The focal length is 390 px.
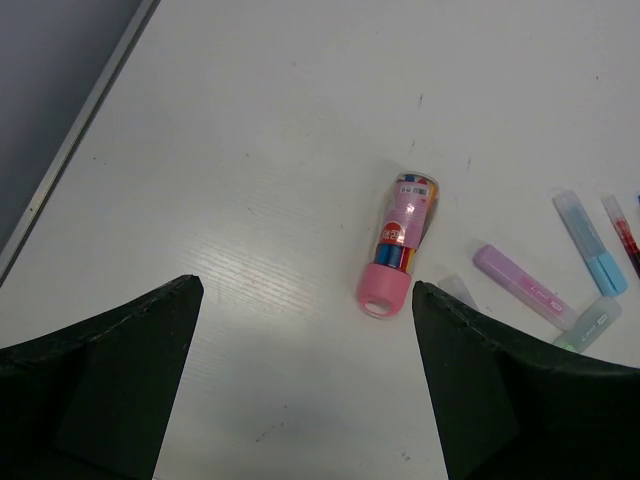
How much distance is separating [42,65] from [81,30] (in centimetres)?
5.9

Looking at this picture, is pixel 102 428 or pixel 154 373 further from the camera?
pixel 154 373

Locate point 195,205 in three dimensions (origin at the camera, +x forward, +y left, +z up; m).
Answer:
(0.372, 0.118, 0.036)

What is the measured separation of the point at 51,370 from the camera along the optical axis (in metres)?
0.07

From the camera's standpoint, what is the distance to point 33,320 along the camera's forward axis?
0.34m

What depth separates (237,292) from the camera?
1.183ft

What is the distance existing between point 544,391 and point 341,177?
1.127 feet

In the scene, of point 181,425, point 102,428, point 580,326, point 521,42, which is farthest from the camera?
point 521,42

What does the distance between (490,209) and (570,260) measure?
3.94 inches

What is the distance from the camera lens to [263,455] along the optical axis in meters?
0.34

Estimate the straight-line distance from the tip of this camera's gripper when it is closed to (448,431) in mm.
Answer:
69

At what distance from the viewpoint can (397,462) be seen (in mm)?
348

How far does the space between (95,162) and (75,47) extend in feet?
0.41

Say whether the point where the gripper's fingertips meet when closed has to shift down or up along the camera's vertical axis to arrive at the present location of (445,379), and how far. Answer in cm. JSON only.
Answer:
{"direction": "down", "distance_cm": 2.2}

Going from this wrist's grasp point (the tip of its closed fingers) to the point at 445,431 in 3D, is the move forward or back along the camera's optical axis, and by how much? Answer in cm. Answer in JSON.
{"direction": "back", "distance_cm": 3.9}

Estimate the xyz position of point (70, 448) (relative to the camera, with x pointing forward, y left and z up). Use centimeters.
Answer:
(7.5, 4.8, -3.9)

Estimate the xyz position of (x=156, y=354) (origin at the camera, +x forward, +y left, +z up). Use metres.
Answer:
(0.113, 0.047, -0.032)

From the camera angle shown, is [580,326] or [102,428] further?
[580,326]

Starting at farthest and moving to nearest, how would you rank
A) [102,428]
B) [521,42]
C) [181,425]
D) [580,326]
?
1. [521,42]
2. [580,326]
3. [181,425]
4. [102,428]

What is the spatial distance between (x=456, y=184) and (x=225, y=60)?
0.893 feet

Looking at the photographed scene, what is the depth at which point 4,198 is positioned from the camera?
0.36 meters

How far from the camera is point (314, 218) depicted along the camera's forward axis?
0.38 metres

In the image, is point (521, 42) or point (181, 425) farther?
point (521, 42)

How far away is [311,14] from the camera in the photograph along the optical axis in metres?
0.43

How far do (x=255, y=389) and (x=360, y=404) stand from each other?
0.10 metres

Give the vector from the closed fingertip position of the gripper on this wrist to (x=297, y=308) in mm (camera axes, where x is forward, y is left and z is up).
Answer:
(215, 15, -43)

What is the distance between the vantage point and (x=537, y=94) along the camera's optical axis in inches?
17.45
